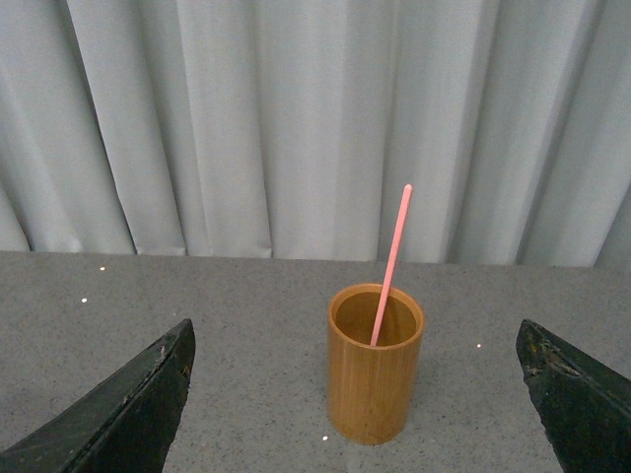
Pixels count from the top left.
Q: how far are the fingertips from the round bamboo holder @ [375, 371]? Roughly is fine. approx. 23 cm
